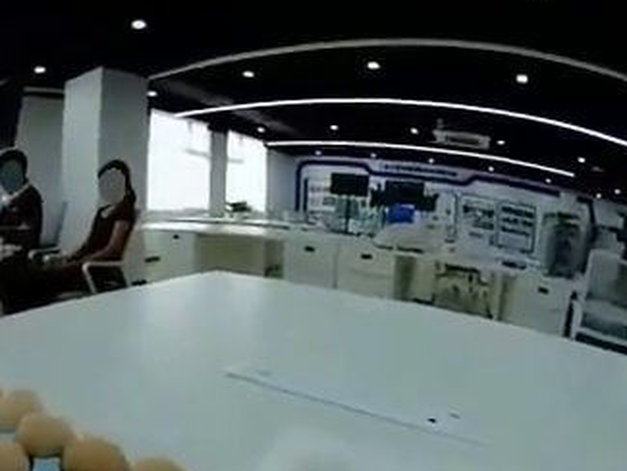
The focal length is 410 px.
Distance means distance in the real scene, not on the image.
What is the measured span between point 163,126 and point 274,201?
2170 millimetres

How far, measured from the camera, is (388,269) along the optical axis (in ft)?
8.687

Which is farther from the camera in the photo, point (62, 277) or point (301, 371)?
point (62, 277)

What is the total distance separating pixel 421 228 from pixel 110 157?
333.1cm

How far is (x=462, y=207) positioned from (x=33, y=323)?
6785 mm

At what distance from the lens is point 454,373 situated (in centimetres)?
53.0

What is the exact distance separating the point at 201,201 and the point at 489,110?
4.499m

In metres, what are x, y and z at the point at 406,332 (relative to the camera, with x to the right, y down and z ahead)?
(0.170, 0.164, 0.705)

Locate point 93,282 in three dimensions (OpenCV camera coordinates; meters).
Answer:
(-1.192, 0.223, 1.987)

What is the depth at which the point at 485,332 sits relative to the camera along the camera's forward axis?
0.784 metres

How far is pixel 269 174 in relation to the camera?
265.38 inches

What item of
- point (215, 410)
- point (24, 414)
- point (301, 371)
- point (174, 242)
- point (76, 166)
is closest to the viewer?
point (24, 414)

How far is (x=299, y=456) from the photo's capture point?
0.783ft

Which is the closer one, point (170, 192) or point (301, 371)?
point (301, 371)

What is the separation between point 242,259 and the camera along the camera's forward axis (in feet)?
12.190

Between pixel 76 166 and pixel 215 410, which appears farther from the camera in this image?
pixel 76 166

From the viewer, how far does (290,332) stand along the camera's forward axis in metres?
0.634

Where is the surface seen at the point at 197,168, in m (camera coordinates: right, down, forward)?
(-1.781, -1.110, 6.316)

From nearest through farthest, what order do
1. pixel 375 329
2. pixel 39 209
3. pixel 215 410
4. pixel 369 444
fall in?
pixel 369 444 → pixel 215 410 → pixel 375 329 → pixel 39 209

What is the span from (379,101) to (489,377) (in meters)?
5.344

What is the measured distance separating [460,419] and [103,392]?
1.252 feet

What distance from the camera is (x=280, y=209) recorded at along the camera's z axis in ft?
22.428

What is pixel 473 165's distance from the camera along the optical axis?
21.741 feet
